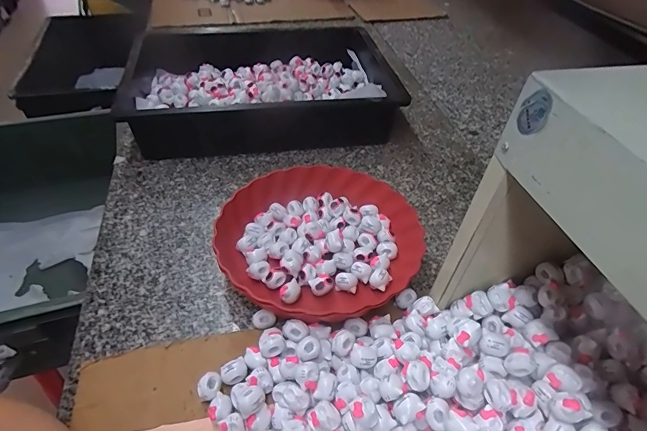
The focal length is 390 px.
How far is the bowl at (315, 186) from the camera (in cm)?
48.7
